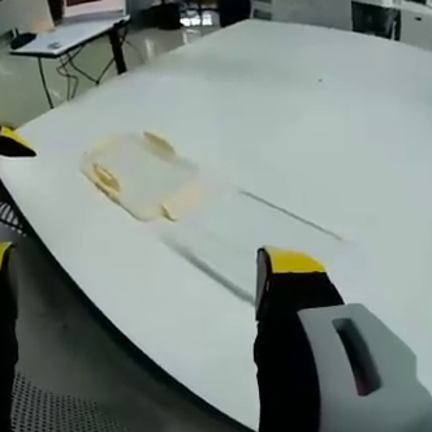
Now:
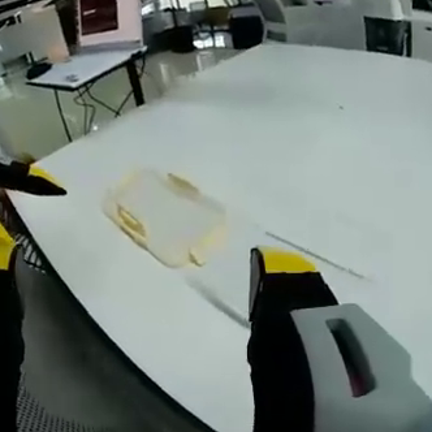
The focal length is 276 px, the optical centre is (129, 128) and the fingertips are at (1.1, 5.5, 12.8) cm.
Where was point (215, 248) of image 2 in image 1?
[190, 205]
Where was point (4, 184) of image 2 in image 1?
out of view
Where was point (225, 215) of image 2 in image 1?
[200, 174]
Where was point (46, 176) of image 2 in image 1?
[16, 137]
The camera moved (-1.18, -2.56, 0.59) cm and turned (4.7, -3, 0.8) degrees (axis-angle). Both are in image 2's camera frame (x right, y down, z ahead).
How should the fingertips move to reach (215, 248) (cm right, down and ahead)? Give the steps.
Match in image 1: (190, 205)
Lens distortion: too large to triangulate
Depth ≈ 29.4 cm
Right of the camera ≈ 10.2 cm
Down from the camera ≈ 14.2 cm
Offset = (right, down, depth) − fingertips = (10.2, 14.2, 29.4) − (1.1, 5.5, 12.8) = (9.1, 8.7, 16.6) cm
Is that point where the fingertips would close? no
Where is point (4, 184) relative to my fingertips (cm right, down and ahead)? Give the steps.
Match in image 1: out of view, so can't triangulate
Depth ≈ 26.9 cm
Right of the camera ≈ -13.3 cm
Down from the camera ≈ 5.9 cm
Offset = (right, down, depth) − fingertips = (-13.3, 5.9, 26.9) − (1.1, 5.5, 12.8) = (-14.4, 0.4, 14.1) cm
Is that point where the fingertips would close? no
